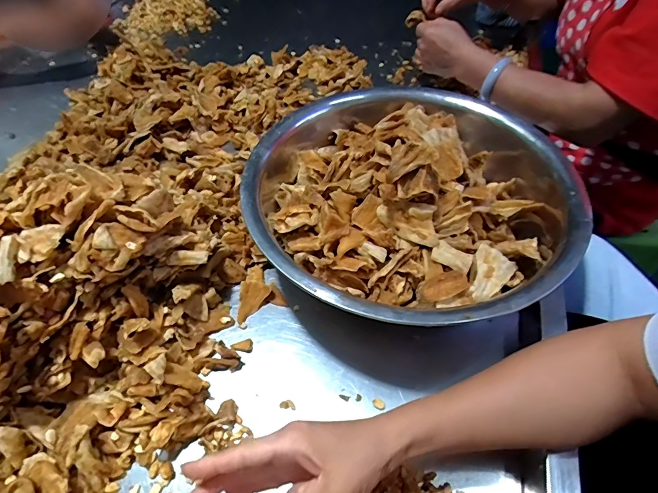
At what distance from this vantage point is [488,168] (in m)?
0.512

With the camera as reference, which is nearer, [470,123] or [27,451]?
[27,451]

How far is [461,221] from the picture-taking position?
1.233ft

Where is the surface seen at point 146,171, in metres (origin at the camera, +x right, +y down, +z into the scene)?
(-0.258, -0.106, 0.533)

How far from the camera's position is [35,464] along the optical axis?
0.305 meters

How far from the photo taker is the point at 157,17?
85.5 centimetres

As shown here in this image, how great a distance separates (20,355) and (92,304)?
0.065 metres

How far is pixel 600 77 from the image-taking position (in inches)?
17.20

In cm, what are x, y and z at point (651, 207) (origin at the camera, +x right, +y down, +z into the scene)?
(48.0, -5.8, 56.0)

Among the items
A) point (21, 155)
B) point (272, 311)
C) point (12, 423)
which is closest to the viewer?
point (12, 423)

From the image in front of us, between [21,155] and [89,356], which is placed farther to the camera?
[21,155]

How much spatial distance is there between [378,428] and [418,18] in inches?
24.54

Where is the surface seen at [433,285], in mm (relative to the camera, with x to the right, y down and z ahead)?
(92, 35, 334)

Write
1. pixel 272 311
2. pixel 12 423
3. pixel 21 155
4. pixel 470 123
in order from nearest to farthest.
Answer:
1. pixel 12 423
2. pixel 272 311
3. pixel 470 123
4. pixel 21 155

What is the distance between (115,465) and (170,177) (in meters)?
0.371

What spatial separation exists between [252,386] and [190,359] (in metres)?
0.072

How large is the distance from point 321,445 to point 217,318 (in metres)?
0.223

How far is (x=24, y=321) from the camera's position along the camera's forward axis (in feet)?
1.073

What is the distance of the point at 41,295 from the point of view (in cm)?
32.7

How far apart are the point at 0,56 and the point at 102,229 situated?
2.386 feet

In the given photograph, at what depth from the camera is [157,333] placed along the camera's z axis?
0.378 m

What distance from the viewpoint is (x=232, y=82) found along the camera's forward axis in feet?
2.265

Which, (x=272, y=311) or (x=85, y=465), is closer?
(x=85, y=465)
